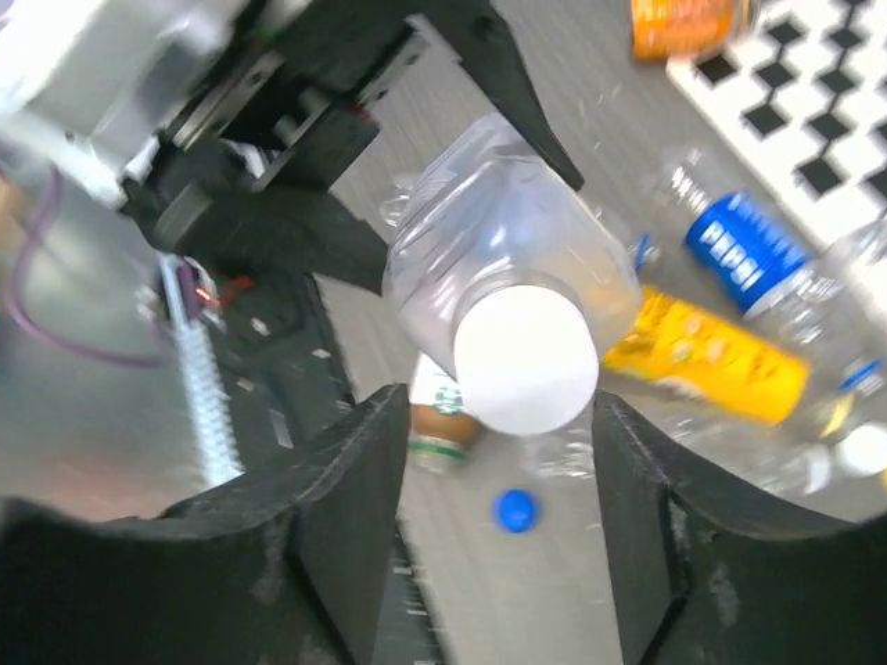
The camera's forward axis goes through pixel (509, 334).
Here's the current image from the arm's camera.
> Relative to the gripper's fingertips, what are the x, y and z of the yellow bottle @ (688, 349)? Camera axes x right, y down, z forward; units millimeters.
(121, -7, 245)
